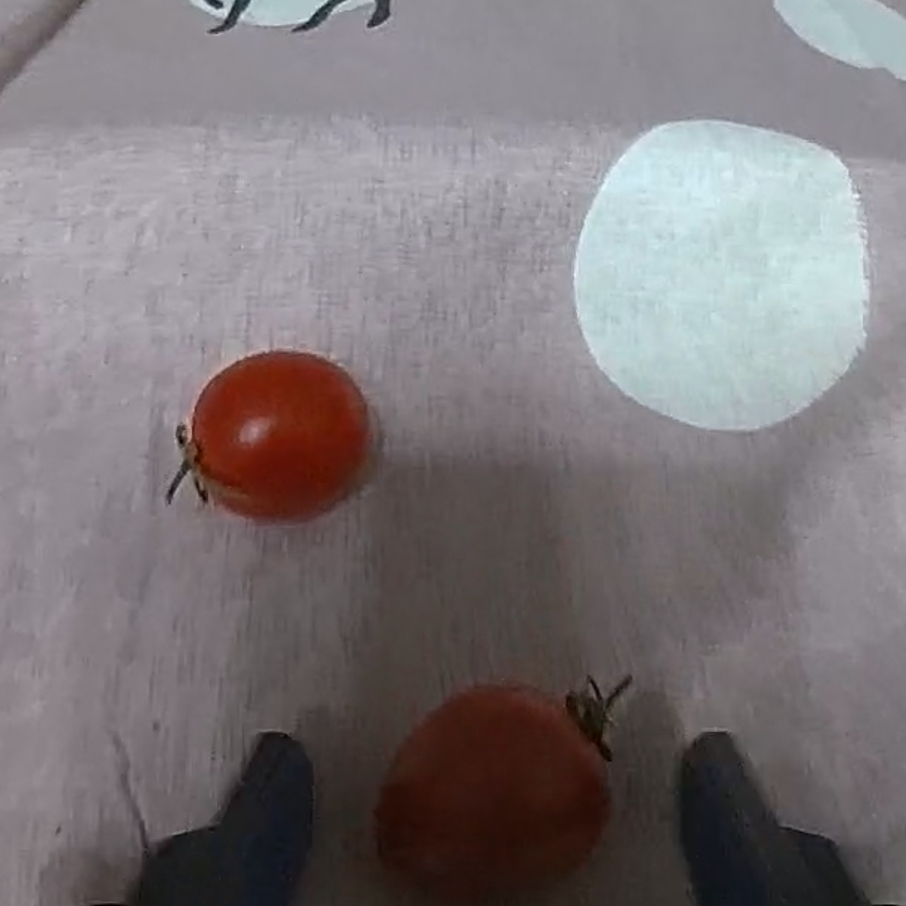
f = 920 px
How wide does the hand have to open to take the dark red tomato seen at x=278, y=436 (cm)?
2.9
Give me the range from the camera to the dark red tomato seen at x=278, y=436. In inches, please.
5.3
